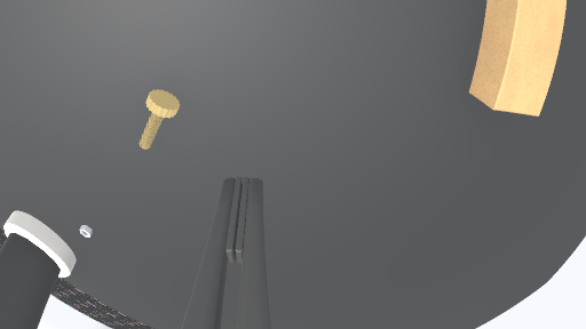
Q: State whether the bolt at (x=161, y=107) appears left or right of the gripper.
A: left
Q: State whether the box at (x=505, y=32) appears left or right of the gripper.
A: right
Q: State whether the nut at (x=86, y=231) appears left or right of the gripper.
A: left
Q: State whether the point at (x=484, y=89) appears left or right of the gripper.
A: right
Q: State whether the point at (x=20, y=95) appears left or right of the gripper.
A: left
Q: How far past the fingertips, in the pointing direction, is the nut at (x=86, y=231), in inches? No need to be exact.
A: 1
